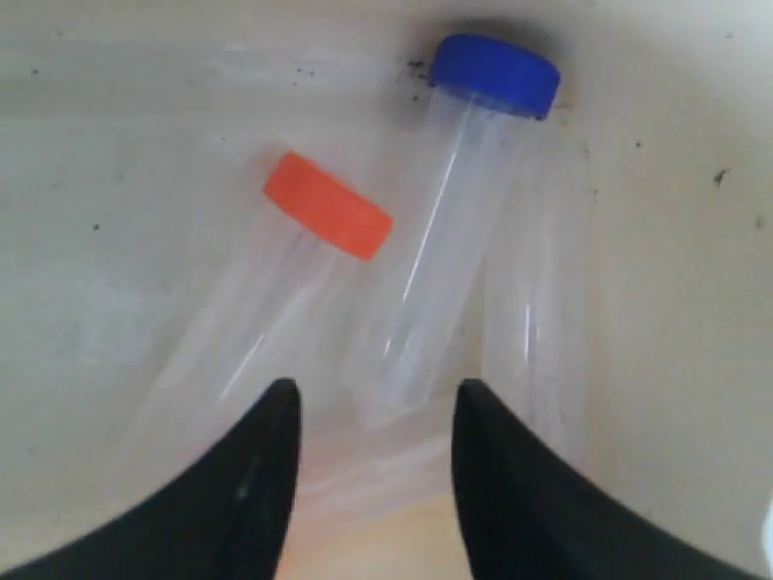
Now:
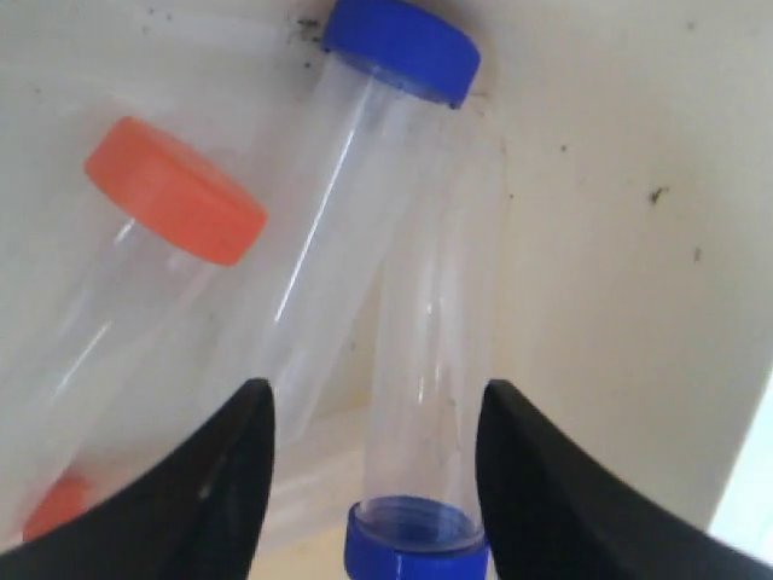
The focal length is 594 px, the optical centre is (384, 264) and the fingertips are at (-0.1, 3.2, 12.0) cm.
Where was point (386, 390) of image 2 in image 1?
[493, 368]
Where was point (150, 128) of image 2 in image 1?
[306, 158]
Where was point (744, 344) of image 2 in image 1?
out of view
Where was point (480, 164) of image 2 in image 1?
[565, 167]
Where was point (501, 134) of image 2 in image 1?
[584, 138]
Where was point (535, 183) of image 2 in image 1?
[616, 177]
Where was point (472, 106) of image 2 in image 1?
[557, 117]
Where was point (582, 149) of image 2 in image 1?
[654, 142]
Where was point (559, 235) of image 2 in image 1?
[640, 221]
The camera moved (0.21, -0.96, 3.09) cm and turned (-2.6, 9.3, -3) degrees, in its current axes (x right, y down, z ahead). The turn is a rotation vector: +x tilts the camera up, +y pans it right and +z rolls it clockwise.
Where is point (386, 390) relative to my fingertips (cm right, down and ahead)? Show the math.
In image 1: (493, 368)
Lens distortion: small
Without the rotation = (493, 368) rotated by (2.6, -9.3, 3) degrees = (390, 342)
Parallax in y = 342 − 390 = -48 px
Pixels from centre = 342 − 264 = 78 px
Depth = (focal length × move down − pixels from centre × move ahead) / parallax = (594 × (-0.96) − 78 × 3.09) / (-48) = (-570.24 − 241.02) / (-48) = -811.26 / (-48) = 16.9 cm
Right of the camera = (x − centre x) × depth / focal length = (386 − 384) × 16.9 / 594 = 0.1 cm
Down from the camera = (y − centre y) × depth / focal length = (390 − 264) × 16.9 / 594 = 3.6 cm
Offset = (right, down, depth) − fingertips = (0.1, 3.6, 16.9) − (-0.1, 3.2, 12.0) = (0.2, 0.4, 4.9) cm
If I closed now, would that point be between the fingertips? no
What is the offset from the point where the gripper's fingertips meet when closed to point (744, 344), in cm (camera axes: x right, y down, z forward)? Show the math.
In image 1: out of view, so can't triangulate
Depth by eye ≈ 10.7 cm
Right of the camera = (x − centre x) × depth / focal length = (744 − 384) × 10.7 / 594 = 6.5 cm
Down from the camera = (y − centre y) × depth / focal length = (344 − 264) × 10.7 / 594 = 1.4 cm
Offset = (right, down, depth) − fingertips = (6.5, 1.4, 10.7) − (-0.1, 3.2, 12.0) = (6.6, -1.8, -1.3) cm
If I closed now, would that point be between the fingertips? no
